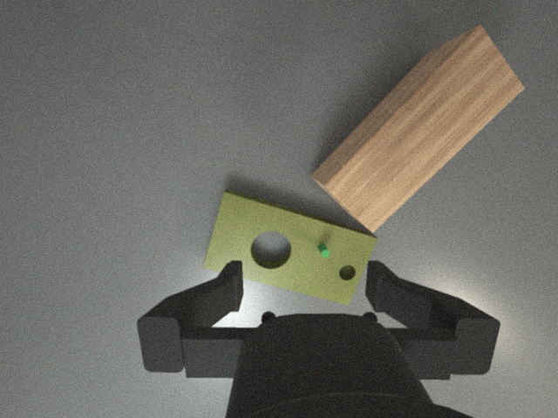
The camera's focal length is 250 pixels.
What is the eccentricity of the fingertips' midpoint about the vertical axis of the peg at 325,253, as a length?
0.038 metres
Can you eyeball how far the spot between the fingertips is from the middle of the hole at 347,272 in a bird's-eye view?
0.077 metres
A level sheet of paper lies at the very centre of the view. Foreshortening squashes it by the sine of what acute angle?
75 degrees
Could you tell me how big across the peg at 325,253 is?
0.008 metres
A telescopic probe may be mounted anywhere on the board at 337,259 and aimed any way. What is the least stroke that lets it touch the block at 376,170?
0.012 metres
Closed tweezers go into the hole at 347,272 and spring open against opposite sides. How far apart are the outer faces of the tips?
0.017 metres
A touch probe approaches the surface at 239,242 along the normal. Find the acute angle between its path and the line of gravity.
0 degrees
